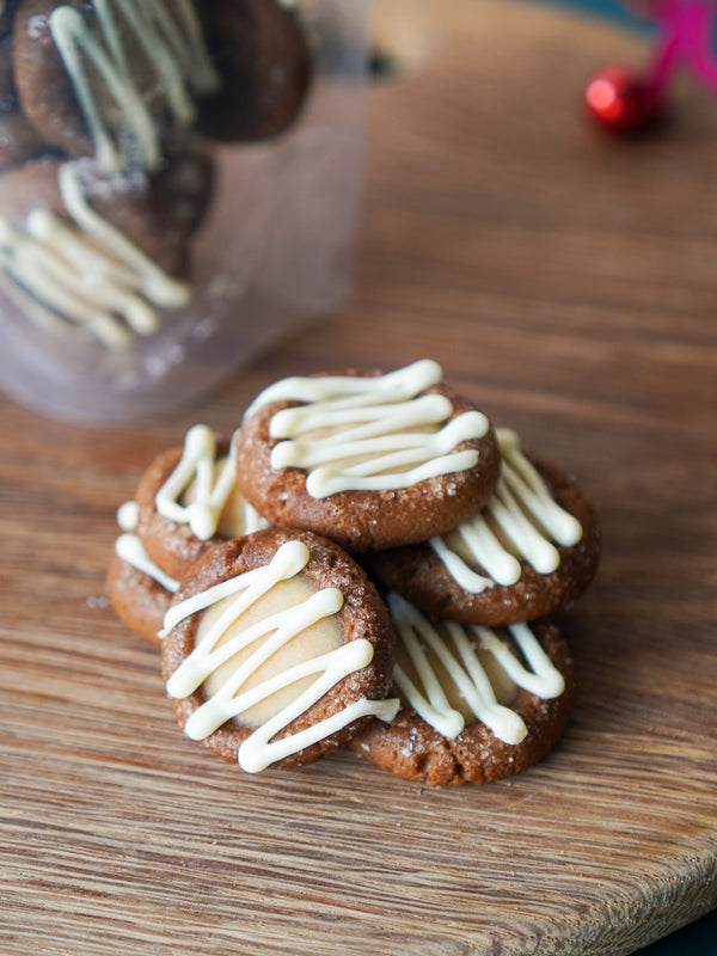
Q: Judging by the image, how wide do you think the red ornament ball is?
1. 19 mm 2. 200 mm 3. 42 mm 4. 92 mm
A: 1. 19 mm
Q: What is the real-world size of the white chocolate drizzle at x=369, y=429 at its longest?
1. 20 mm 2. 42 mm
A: 2. 42 mm
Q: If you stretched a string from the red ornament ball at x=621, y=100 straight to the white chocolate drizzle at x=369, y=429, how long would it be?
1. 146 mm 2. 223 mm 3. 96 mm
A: 2. 223 mm
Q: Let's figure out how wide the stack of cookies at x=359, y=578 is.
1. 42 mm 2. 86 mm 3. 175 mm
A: 2. 86 mm
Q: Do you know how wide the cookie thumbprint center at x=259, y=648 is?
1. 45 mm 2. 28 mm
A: 2. 28 mm
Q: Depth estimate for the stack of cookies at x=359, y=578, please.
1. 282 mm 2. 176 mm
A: 1. 282 mm
